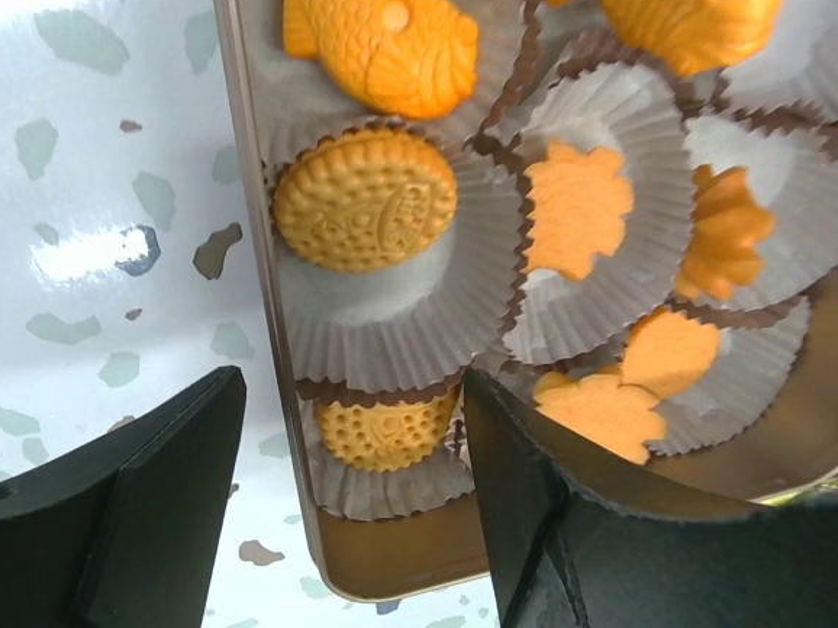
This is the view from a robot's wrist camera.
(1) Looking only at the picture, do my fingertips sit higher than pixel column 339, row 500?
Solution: yes
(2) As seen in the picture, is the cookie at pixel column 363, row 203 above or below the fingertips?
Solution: above
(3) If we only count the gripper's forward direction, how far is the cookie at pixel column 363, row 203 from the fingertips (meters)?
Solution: 0.029 meters
